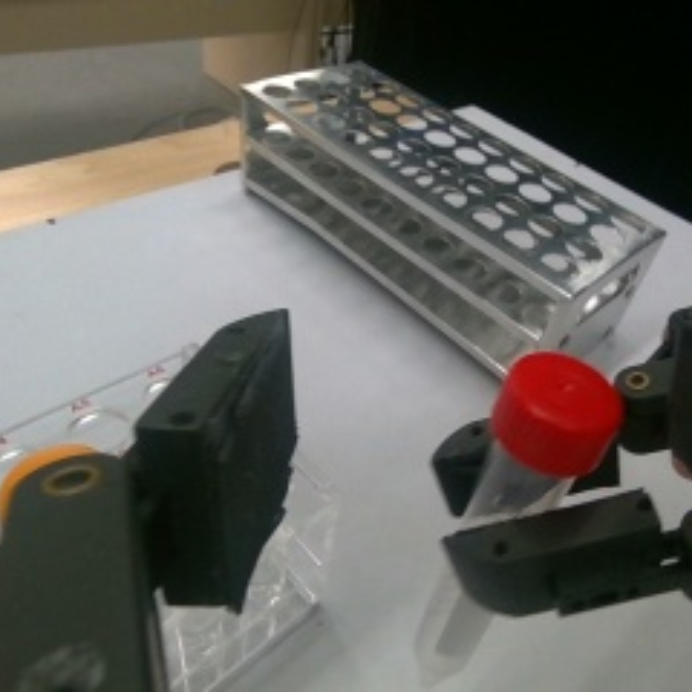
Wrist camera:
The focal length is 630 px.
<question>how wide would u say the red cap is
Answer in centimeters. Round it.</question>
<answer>2 cm</answer>
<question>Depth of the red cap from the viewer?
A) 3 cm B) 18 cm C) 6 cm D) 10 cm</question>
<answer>D</answer>
